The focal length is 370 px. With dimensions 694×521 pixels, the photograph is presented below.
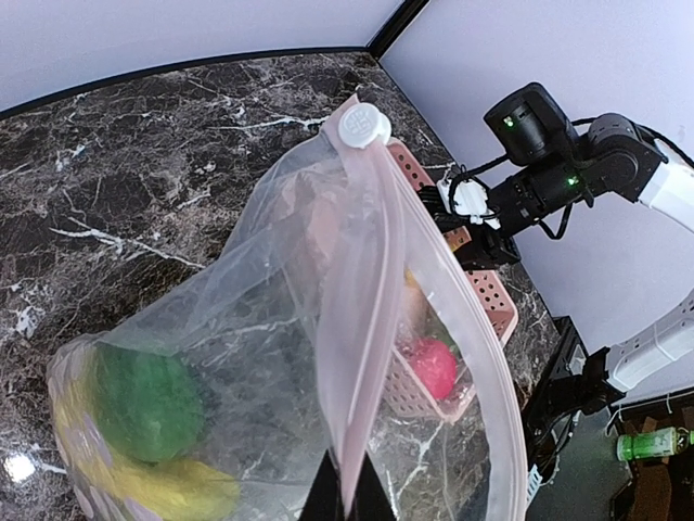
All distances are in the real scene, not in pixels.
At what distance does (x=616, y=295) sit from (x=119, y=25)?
37.00 inches

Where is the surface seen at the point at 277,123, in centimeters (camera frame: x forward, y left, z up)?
(48.5, 8.4, 19.1)

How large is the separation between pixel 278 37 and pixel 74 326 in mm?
532

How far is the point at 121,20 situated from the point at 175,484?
0.491 metres

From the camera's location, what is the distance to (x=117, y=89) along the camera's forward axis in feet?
1.242

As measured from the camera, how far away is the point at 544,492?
47.4 cm

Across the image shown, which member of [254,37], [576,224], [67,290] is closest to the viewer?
[67,290]

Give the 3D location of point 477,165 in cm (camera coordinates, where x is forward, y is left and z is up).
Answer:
(71.9, -29.1, 20.0)

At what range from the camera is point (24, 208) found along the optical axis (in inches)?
11.01

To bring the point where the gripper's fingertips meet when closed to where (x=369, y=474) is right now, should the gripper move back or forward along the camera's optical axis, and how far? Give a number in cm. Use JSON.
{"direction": "back", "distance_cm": 1.9}

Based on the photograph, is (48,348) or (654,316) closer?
(48,348)

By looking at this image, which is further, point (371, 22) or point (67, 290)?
point (371, 22)

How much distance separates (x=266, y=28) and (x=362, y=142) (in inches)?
20.88

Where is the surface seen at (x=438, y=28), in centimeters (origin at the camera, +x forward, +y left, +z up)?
(64.0, -20.6, 47.7)

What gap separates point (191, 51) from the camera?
1.508ft

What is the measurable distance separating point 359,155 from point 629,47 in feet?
2.118

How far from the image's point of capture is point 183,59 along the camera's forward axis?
1.522ft

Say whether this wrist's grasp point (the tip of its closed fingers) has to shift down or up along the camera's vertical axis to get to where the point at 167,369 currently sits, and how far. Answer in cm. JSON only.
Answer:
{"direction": "down", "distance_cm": 3.2}

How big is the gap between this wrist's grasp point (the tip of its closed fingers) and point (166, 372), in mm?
227

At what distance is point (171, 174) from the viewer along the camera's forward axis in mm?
380

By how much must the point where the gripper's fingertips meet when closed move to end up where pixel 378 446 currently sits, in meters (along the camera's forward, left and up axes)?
(0.284, -0.043, -0.150)

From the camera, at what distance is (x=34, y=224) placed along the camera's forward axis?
282 mm

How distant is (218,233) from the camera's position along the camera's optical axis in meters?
0.384

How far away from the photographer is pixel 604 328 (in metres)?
0.641

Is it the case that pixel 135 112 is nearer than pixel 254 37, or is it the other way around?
pixel 135 112

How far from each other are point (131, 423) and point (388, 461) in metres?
0.274

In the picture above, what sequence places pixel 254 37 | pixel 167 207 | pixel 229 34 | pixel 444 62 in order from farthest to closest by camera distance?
pixel 444 62 → pixel 254 37 → pixel 229 34 → pixel 167 207
